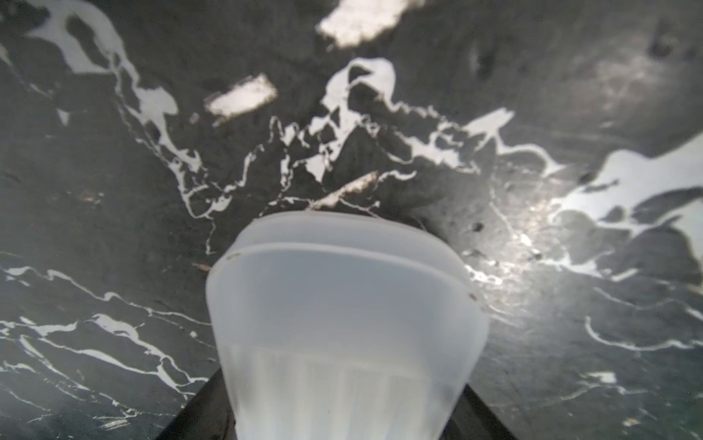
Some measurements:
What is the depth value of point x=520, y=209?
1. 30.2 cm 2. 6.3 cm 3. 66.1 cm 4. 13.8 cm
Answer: 2
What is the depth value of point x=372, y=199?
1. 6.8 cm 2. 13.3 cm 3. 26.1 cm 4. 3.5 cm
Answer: 1
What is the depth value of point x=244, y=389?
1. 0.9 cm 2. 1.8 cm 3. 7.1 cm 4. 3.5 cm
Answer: 3
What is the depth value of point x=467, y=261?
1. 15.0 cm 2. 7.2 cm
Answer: 2
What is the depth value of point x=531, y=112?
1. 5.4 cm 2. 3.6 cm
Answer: 1
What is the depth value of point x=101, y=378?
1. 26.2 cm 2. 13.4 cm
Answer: 2
